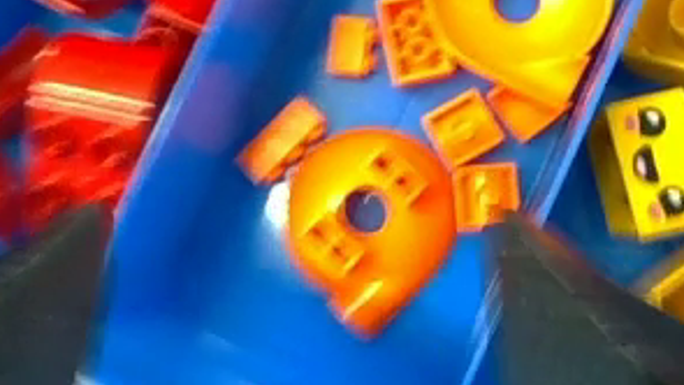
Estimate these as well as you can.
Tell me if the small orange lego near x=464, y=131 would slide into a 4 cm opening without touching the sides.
Yes
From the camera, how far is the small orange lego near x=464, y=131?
About 24.3 cm
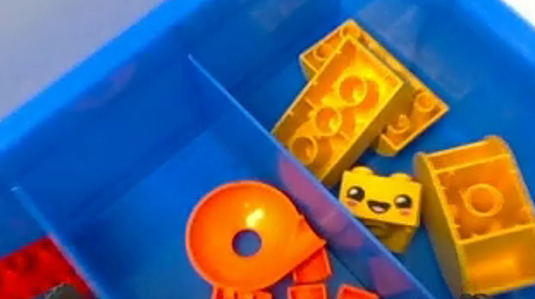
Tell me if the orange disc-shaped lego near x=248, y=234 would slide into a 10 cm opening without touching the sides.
Yes
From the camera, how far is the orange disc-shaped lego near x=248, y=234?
About 29.0 cm
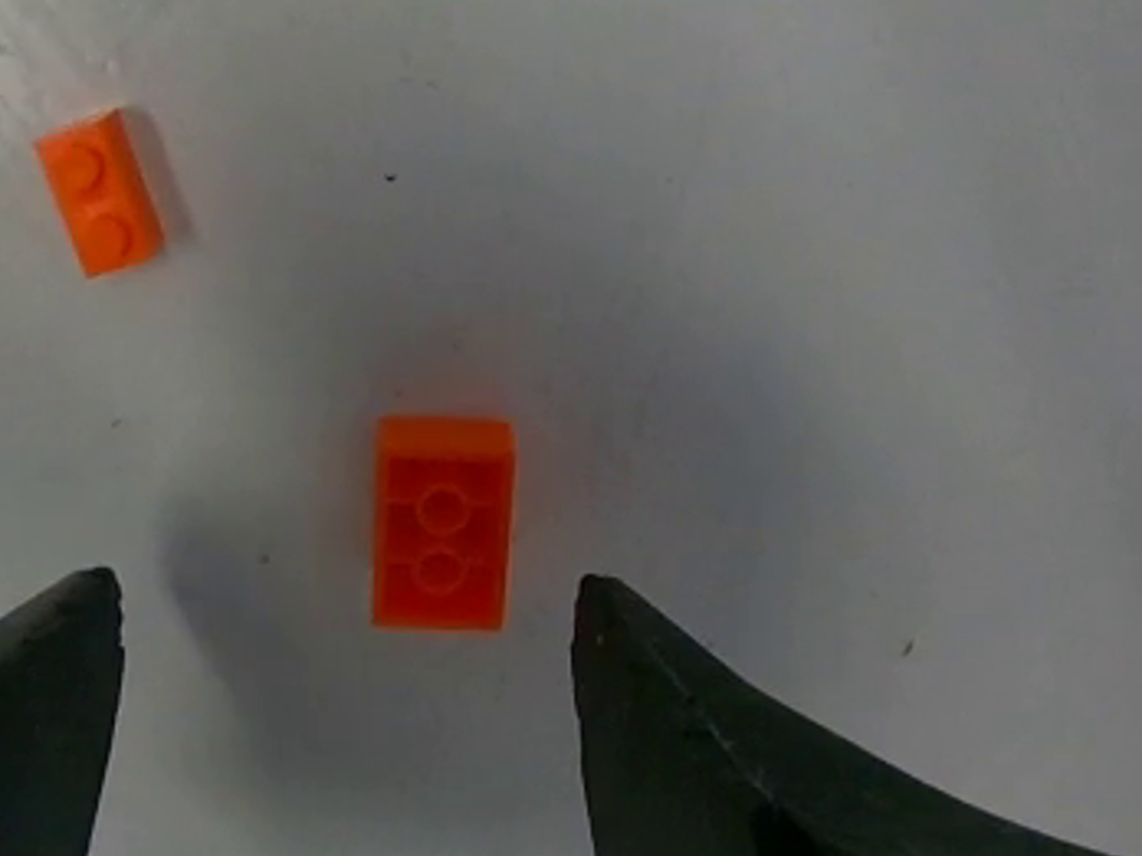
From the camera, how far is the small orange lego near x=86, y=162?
About 14.0 cm
